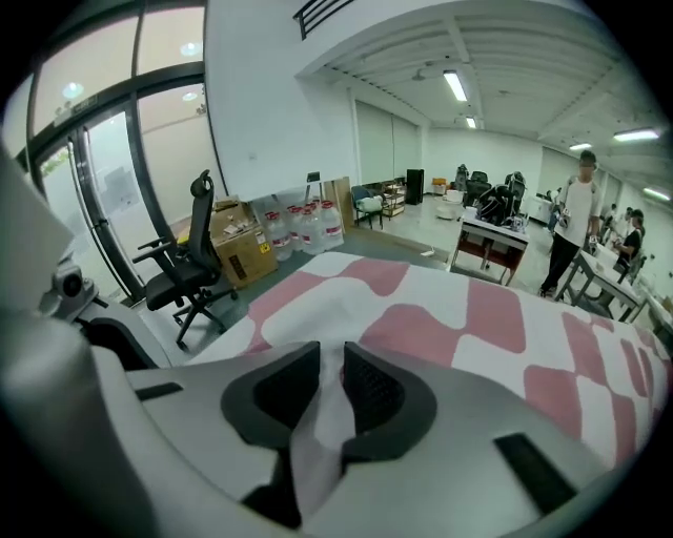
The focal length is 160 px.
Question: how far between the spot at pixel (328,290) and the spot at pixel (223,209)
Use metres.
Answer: 1.852 metres.

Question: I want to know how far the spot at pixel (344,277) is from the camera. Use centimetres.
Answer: 17.5 centimetres.

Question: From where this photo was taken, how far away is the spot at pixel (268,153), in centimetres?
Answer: 174.5 centimetres.

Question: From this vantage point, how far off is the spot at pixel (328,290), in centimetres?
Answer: 15.9 centimetres.

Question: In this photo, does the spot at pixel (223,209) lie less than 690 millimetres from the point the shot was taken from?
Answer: No.

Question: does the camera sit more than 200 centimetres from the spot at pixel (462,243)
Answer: No.

